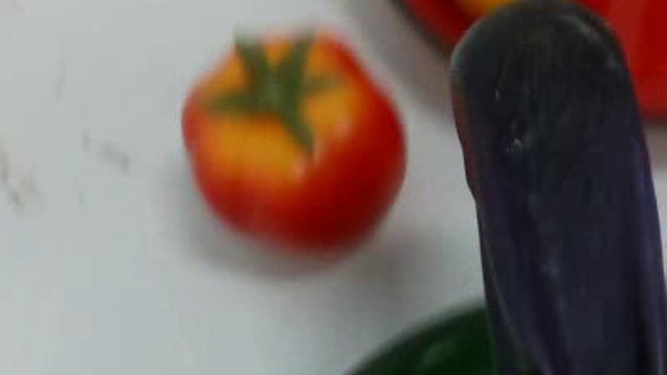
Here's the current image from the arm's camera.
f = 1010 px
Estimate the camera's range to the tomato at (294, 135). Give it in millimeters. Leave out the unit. 294
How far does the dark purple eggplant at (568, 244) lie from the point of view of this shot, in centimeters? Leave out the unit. 18.4
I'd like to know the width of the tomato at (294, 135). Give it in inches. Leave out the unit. 2.6
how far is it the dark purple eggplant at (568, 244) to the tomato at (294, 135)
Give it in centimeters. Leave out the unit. 13.4
